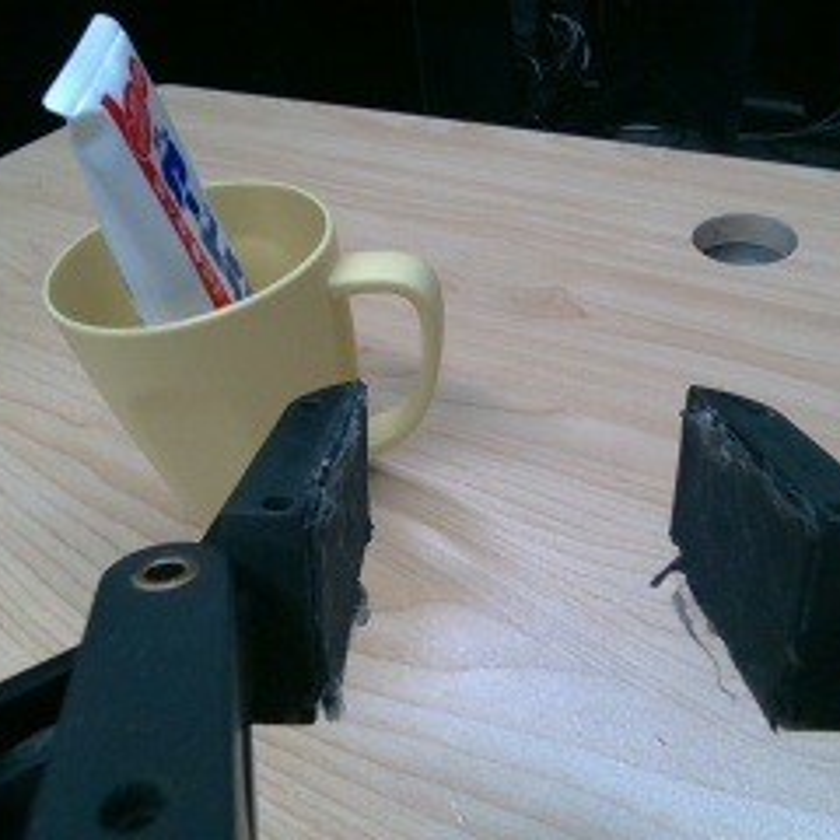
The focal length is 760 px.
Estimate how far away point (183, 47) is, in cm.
131.6
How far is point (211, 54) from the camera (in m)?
1.39
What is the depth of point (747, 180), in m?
0.42
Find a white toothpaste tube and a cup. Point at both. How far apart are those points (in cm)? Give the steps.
White toothpaste tube: at (159, 225), depth: about 18.8 cm
Cup: at (197, 376), depth: about 20.7 cm
Difference in the image plane: about 3.6 cm
Depth difference = 20.7 - 18.8 = 1.9 cm
Straight-line distance = sqrt(difference in the image plane^2 + depth difference^2) = sqrt(3.6^2 + 1.9^2) = 4.1 cm
